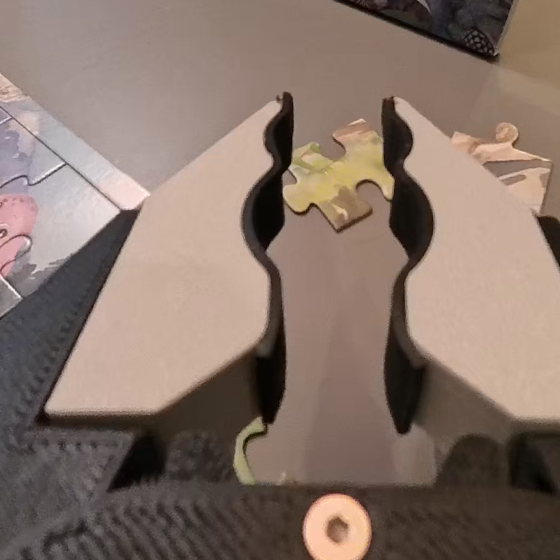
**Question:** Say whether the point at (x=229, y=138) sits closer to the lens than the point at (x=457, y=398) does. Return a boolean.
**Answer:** False

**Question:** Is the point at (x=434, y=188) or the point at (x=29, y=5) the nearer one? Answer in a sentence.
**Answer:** Of the point at (x=434, y=188) and the point at (x=29, y=5), the camera is closer to the point at (x=434, y=188).

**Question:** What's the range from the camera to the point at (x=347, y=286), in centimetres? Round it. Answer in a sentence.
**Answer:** Along the camera's viewing axis, the point at (x=347, y=286) is 21 cm out.

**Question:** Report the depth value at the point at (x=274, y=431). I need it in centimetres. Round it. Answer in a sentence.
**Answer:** The z-distance from the camera to the point at (x=274, y=431) is 19 cm.

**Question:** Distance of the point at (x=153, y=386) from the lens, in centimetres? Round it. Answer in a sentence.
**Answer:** The distance between the lens and the point at (x=153, y=386) is 7 cm.

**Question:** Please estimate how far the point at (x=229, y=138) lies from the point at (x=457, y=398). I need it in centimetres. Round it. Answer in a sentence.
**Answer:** The point at (x=457, y=398) lies at a distance from the point at (x=229, y=138) of about 7 cm.

